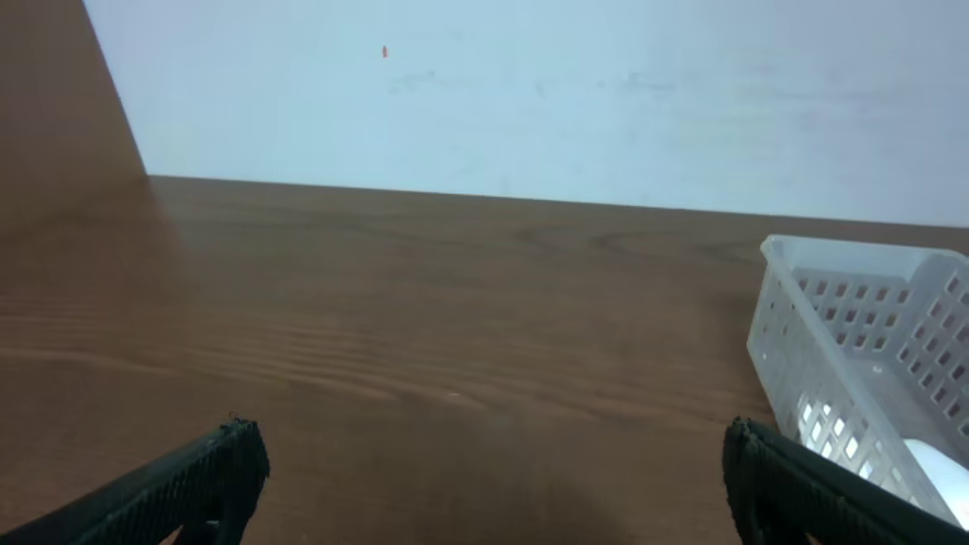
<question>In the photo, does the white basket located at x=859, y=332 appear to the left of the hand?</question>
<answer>No.</answer>
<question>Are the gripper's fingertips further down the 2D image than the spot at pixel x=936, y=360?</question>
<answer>Yes.</answer>
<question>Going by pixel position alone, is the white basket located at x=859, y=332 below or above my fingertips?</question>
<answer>Above.</answer>
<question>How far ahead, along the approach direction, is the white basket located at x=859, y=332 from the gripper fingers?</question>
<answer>23.9 cm.</answer>
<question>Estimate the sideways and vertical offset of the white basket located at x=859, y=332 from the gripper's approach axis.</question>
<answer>Right by 27.9 cm; down by 12.8 cm.</answer>
